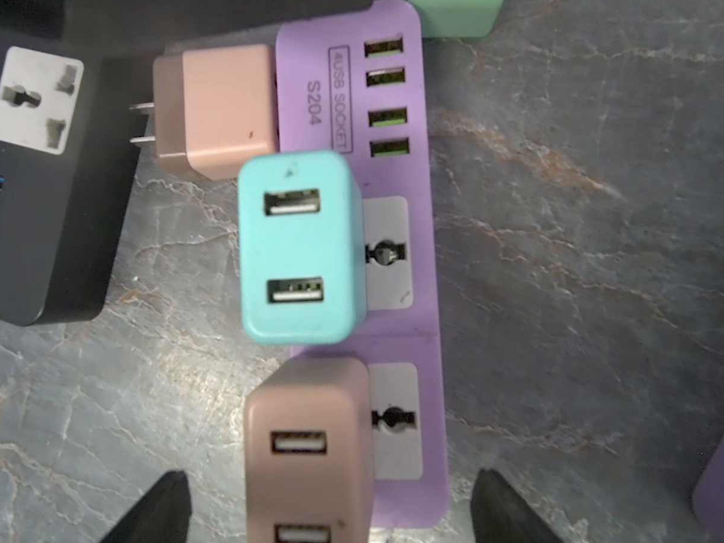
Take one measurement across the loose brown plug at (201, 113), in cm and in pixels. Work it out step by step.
Real span ≈ 4.5 cm
Opposite edges: (155, 116), (275, 110)
Apparent span = sqrt((275 - 155)^2 + (116 - 110)^2) = 120 px
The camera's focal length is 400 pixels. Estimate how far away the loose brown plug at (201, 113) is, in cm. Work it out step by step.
Distance from the camera = focal length * real span / apparent span = 400 * 4.5 / 120 = 15.0 cm
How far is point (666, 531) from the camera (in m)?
0.142
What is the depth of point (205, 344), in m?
0.171
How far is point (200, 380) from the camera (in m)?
0.170
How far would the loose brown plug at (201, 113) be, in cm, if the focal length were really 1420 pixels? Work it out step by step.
Distance from the camera = focal length * real span / apparent span = 1420 * 4.5 / 120 = 53.2 cm
